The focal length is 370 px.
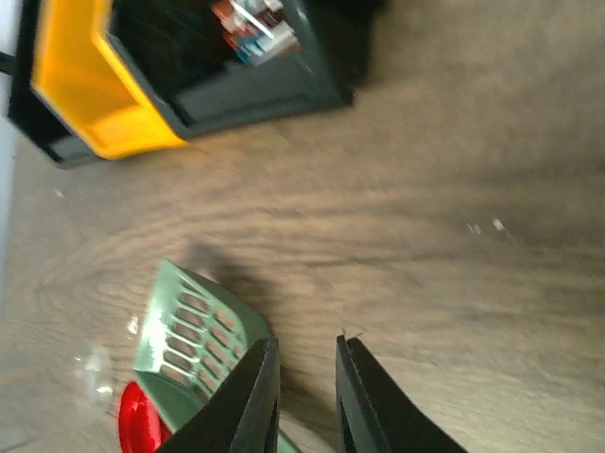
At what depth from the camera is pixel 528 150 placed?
12.5 cm

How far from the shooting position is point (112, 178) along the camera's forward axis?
1.181 feet

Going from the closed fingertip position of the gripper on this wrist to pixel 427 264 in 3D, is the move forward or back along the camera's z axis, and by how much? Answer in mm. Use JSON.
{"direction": "forward", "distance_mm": 50}

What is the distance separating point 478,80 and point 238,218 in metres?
0.146

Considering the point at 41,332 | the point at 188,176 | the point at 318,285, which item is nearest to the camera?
the point at 318,285

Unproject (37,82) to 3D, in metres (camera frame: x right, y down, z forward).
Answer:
(-0.189, -0.104, 0.262)

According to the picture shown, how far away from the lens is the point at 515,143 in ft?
0.422

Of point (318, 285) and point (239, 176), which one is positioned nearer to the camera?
point (318, 285)

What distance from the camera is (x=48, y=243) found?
1.575 feet

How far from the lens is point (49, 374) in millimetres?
432

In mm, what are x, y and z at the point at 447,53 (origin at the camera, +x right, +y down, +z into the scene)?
(59, -70, 148)

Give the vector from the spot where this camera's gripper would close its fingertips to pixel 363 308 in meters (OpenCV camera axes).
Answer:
(0.026, 0.002, 0.068)

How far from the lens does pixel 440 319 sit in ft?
0.461

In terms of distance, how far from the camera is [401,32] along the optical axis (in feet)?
0.533

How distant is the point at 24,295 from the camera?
53.9 centimetres

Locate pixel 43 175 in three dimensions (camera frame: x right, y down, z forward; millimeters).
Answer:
(-376, -75, 532)

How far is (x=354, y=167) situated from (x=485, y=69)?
0.065 m

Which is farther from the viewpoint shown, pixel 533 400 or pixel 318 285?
pixel 318 285

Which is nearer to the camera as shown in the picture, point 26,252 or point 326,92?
point 326,92

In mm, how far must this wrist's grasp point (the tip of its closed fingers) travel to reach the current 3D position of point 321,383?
89

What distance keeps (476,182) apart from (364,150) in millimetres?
53

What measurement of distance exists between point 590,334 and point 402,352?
6.3 cm

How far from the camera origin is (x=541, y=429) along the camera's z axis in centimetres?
11.6

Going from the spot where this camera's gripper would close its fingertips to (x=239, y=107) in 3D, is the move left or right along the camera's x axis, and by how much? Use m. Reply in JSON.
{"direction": "left", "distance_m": 0.031}

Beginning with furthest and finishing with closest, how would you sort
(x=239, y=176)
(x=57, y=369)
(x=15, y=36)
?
(x=57, y=369) → (x=15, y=36) → (x=239, y=176)

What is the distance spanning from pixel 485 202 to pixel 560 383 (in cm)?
6.3

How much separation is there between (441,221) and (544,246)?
0.116 ft
